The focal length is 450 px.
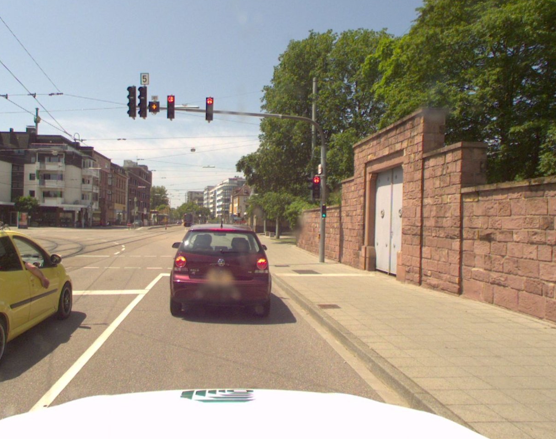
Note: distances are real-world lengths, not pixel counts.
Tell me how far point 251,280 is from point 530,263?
4.04 m

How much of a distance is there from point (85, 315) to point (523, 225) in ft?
22.3

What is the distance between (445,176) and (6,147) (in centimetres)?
7494

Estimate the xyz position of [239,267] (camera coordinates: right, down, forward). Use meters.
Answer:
(-0.65, 0.73, 6.87)

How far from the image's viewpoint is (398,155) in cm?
1188

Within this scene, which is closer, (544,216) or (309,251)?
(544,216)

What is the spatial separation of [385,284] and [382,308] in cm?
331

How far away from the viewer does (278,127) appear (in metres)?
27.0

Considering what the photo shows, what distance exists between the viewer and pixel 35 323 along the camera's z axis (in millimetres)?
5373

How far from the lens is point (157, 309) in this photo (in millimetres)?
7296

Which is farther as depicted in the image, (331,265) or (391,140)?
(331,265)

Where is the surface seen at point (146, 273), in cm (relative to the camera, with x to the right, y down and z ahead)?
(-374, 149, 1208)

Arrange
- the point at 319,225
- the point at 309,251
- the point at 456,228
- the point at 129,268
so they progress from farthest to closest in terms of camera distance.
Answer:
the point at 309,251
the point at 319,225
the point at 129,268
the point at 456,228

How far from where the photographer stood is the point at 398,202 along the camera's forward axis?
12.3m

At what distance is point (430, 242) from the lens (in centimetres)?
1004

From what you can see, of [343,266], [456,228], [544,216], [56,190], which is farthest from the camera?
[56,190]

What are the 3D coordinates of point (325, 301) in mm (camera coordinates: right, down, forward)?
(777, 1438, 8181)

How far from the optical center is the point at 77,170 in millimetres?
71017

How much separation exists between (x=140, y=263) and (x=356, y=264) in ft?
23.7

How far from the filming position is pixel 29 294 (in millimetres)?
5113

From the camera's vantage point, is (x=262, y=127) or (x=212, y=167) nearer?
(x=262, y=127)

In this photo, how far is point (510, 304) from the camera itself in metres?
7.59

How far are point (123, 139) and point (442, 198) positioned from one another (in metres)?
17.1
